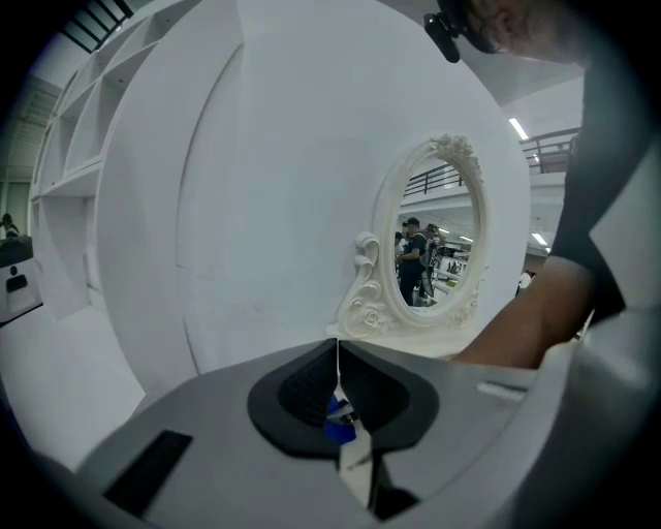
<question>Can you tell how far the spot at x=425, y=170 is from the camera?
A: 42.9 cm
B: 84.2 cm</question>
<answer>A</answer>
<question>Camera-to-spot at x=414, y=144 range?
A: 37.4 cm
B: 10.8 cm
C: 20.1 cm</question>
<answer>A</answer>
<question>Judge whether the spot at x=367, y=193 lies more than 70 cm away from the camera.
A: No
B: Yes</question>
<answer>A</answer>
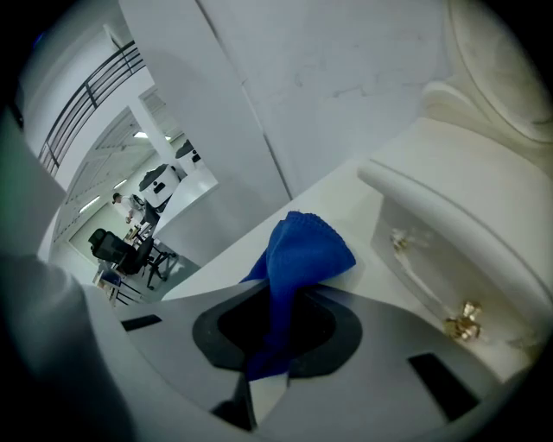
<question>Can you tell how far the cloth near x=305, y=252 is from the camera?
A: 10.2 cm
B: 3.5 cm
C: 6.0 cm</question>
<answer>A</answer>
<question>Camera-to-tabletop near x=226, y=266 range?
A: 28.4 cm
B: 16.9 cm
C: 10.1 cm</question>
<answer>B</answer>
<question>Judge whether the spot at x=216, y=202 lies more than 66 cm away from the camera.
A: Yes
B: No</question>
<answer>B</answer>
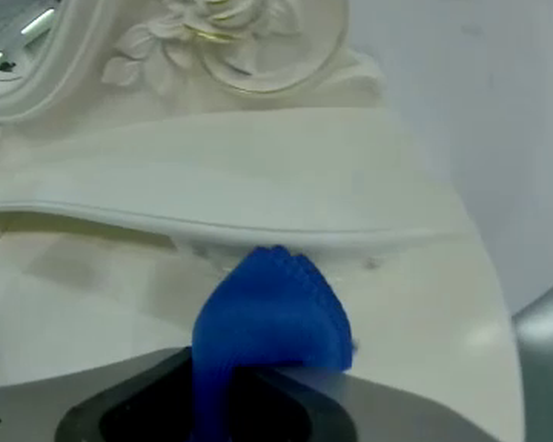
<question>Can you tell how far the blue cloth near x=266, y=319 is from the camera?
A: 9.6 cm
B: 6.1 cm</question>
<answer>A</answer>
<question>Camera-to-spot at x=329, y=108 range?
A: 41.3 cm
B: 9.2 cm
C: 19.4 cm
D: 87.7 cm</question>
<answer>C</answer>
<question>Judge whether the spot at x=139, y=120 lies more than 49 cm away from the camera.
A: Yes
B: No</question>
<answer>B</answer>
